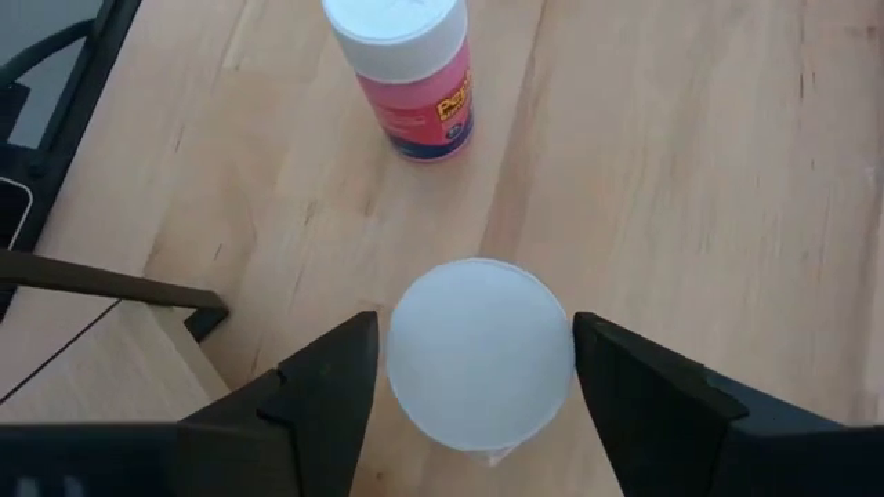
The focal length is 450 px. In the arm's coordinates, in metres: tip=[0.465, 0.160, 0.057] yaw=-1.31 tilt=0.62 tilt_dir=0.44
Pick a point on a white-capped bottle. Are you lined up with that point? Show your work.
White-capped bottle: pixel (481, 351)
Going straight down, the gripper lands at: (482, 328)
Error right in the image ≈ 0.001 m
Error up in the image ≈ -0.005 m
Image right, in the arm's axes = (cos(yaw), sin(yaw)) = (cos(-1.31), sin(-1.31)) = (0.258, -0.966)
Image up, in the arm's axes = (-sin(yaw), cos(yaw)) = (0.966, 0.258)
Move = error right × image right + error up × image up = 0.001 × (0.258, -0.966) + (-0.005) × (0.966, 0.258) = (-0.005, -0.002) m
New position = tip + move = (0.465, 0.160) + (-0.005, -0.002) = (0.460, 0.158) m
Length of the move = √((-0.005)² + (-0.002)²) = 0.005 m
Lined up (within 0.02 m)? 0.005 < 0.02, so yes
